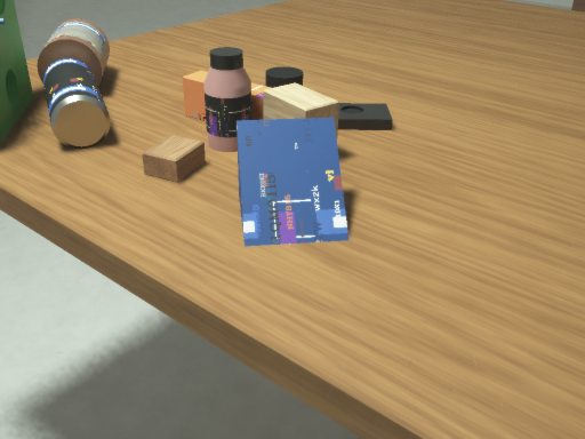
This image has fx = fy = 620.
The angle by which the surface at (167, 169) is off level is 90°.
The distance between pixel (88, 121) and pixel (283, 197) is 23 centimetres.
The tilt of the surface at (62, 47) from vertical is 0°.
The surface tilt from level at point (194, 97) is 90°.
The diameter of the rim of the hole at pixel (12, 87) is 4 centimetres.
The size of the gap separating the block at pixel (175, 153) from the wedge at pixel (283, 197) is 6 centimetres.
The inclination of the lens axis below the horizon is 30°.
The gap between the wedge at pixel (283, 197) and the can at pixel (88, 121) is 16 centimetres.
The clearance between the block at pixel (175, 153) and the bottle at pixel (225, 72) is 3 centimetres.
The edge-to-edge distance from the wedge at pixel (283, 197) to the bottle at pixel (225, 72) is 9 centimetres.
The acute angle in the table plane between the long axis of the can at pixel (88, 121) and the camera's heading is 22°.
